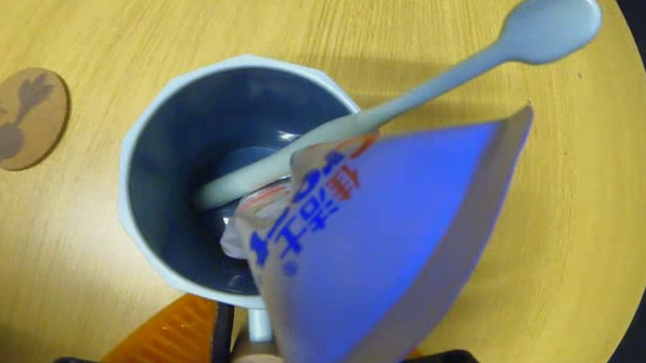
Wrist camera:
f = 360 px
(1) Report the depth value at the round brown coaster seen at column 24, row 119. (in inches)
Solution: approx. 6 in
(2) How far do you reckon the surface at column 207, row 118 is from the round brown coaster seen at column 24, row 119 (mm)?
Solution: approx. 157 mm
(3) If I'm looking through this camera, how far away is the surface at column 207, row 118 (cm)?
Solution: approx. 11 cm
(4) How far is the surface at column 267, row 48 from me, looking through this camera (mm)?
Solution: approx. 201 mm
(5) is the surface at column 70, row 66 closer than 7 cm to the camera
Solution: no
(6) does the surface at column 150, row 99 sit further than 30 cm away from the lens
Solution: no
